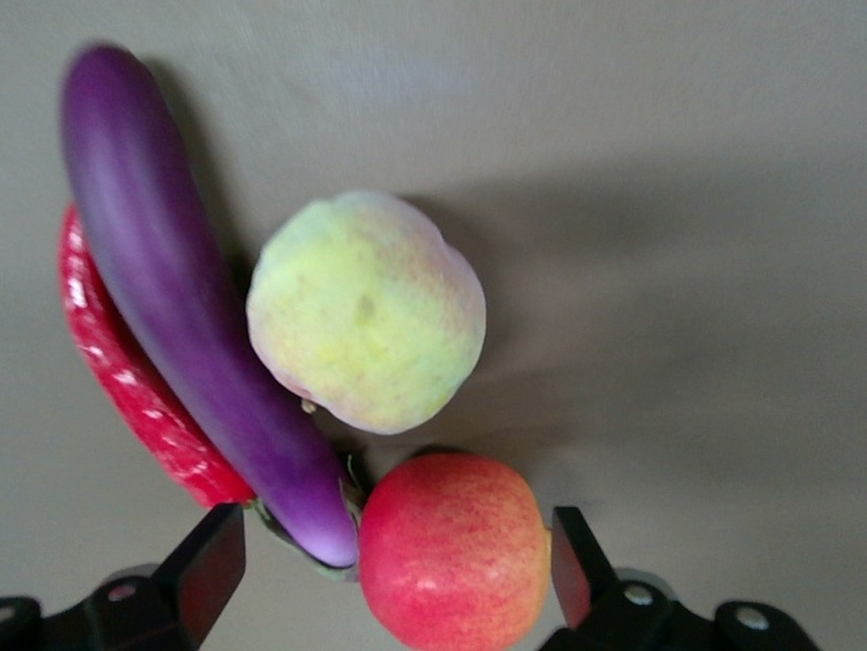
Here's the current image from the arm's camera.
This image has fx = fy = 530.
> If a card slides sideways across the lens and the red apple located at 454,554 is still visible after the red chili located at 129,387 is hidden, which side did the card come from, left or right?
left
> For someone standing behind the camera and facing the same way, is the purple eggplant located at 191,312 to their left or right of the red apple located at 454,554?
left
> If fog creeps into the image from the bottom edge, which of the red apple located at 454,554 or the red chili located at 129,387 is swallowed first?
the red apple
